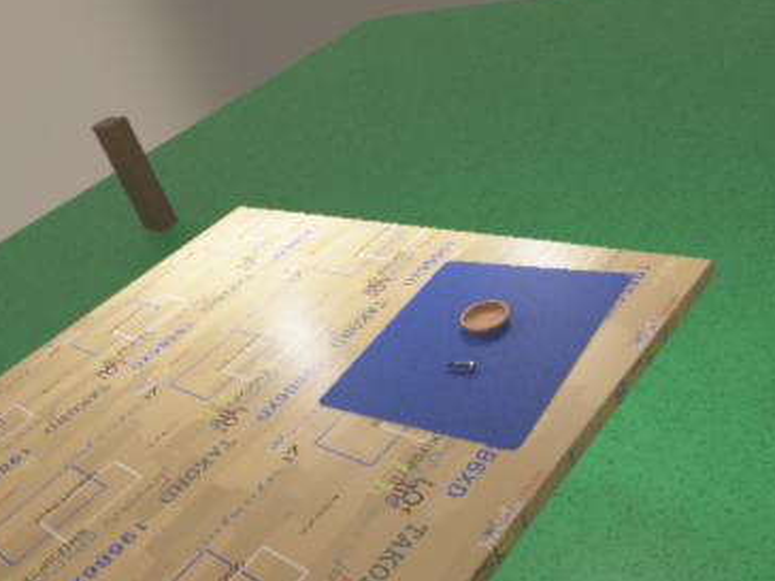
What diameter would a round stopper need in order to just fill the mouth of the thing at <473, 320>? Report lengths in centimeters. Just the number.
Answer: 6
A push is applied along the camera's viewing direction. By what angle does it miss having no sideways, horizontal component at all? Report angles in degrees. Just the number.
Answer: 61
